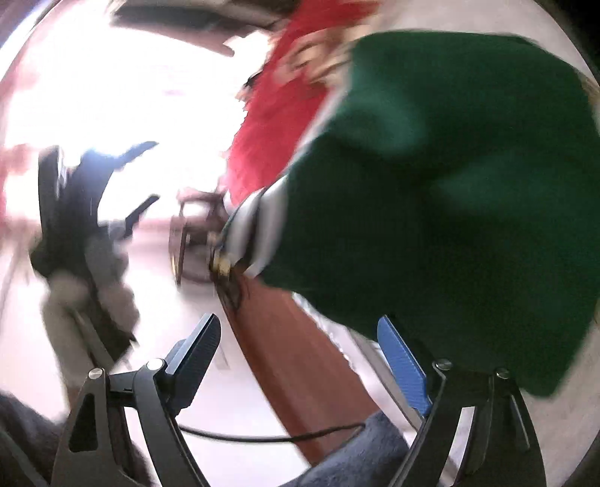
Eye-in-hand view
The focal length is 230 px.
### farther from camera: point [273, 177] than point [250, 155]? Return a boolean.
false

### farther from camera: point [264, 79] than point [333, 84]? Return a boolean.
true

### farther from camera: point [303, 103] than point [241, 145]? Return a boolean.
false

### How far from the camera would you say point [270, 158] is? (Unit: millimetres) A rough figure will do. Reply in plain English.
Point [270, 158] is at a depth of 650 mm.

